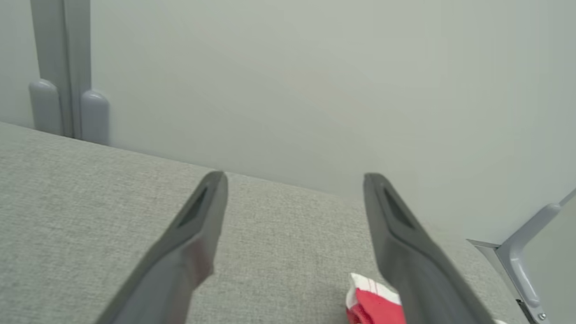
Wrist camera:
**Question:** Give the depth of the surface at x=71, y=320 relative to the camera. (Unit: cm) No need to be exact. Don't use digits.
**Answer:** Seventeen centimetres.

**Question:** Camera-wise, the surface at x=306, y=136 or the surface at x=427, y=289, which is closer?
**Answer:** The surface at x=427, y=289.

**Question:** depth check: the surface at x=131, y=168 vs the surface at x=337, y=160, which is farther
**Answer:** The surface at x=337, y=160.

**Question:** How far off is the surface at x=341, y=165 from whoever took this picture in cm? No need to be exact. Don't use digits.
**Answer:** Sixty-four centimetres.

